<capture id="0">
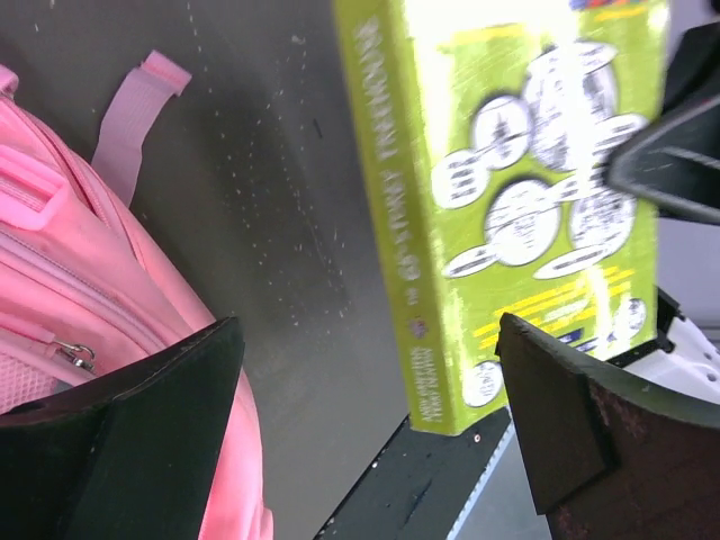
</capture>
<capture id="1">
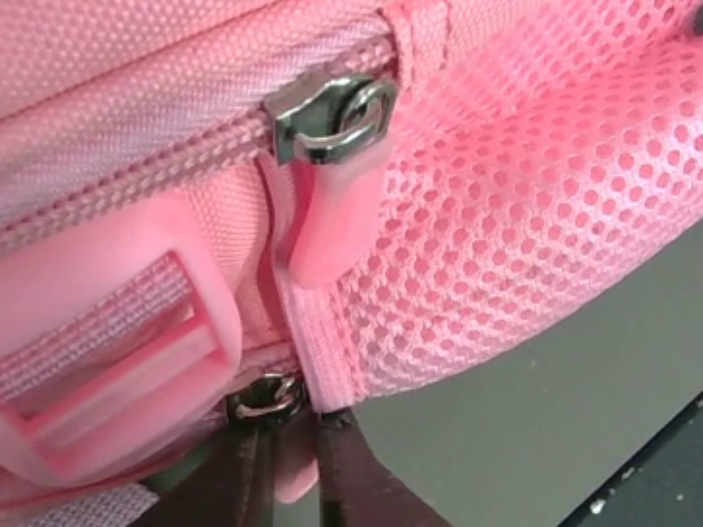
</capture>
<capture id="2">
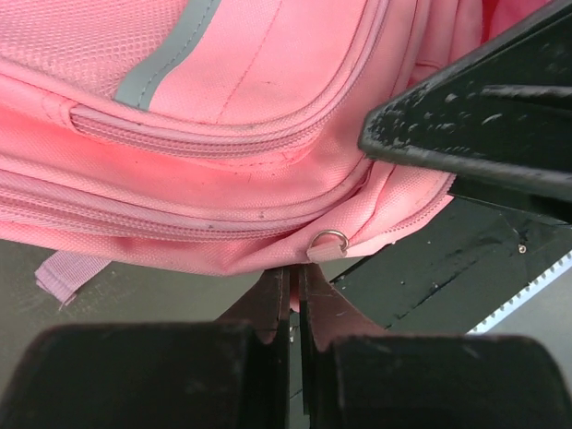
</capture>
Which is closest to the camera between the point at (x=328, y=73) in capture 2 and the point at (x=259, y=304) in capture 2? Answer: The point at (x=259, y=304) in capture 2.
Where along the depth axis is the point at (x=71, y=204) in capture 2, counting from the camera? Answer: 102 mm.
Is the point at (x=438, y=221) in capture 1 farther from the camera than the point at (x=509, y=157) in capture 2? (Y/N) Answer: Y.
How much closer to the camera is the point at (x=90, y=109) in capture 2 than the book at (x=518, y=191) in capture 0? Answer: 82 mm.
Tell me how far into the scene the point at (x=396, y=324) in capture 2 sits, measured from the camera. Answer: 310 mm.
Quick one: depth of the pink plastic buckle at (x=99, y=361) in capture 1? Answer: 90 mm.
